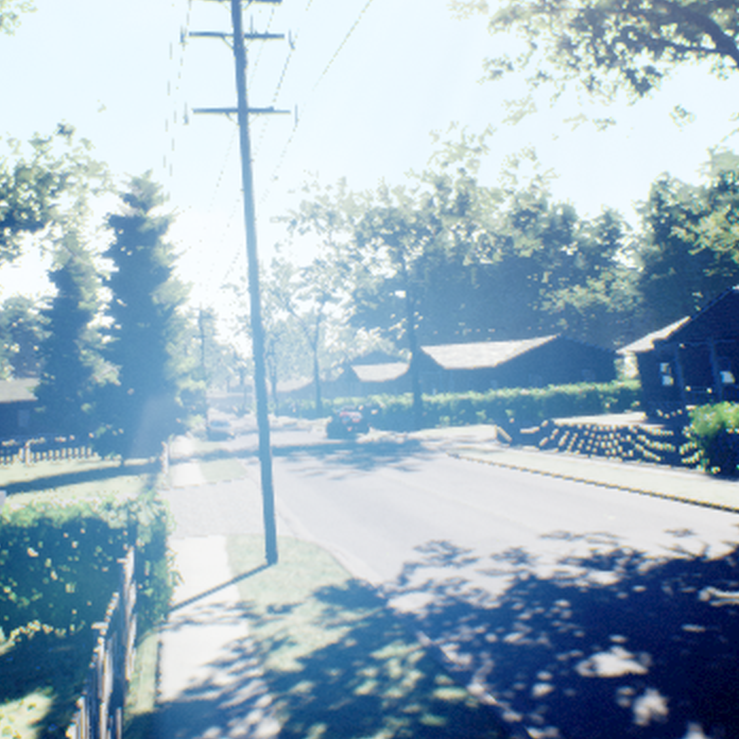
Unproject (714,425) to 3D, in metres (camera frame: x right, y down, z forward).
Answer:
(9.62, 1.39, 21.36)

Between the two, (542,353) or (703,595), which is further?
(542,353)

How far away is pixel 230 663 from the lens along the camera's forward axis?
825cm

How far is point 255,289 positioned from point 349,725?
8126mm

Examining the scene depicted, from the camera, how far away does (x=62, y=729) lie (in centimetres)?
685

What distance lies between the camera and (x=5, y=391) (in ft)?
209

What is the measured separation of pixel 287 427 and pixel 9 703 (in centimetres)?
5940

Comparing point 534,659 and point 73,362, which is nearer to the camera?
point 534,659

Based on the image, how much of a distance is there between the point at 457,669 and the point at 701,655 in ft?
8.96

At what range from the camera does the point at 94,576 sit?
9.18 m

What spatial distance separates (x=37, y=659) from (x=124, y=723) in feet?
8.52

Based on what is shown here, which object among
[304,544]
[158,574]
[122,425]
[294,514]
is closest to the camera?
[158,574]

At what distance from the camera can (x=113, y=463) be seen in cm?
3772

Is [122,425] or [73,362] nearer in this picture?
[122,425]

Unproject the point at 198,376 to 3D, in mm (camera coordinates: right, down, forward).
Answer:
(-9696, 274, 37139)

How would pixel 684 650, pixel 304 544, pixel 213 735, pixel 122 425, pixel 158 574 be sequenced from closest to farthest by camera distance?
pixel 213 735 < pixel 684 650 < pixel 158 574 < pixel 304 544 < pixel 122 425

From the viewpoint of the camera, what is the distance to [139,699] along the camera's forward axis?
7312 millimetres

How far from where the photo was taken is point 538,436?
3120cm

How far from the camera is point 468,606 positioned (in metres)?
10.5

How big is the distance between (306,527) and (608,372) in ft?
172

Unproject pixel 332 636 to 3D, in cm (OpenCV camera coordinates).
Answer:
(-56, 328, 906)

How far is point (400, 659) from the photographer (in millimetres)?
8261

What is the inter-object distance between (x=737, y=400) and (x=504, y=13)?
87.9 feet
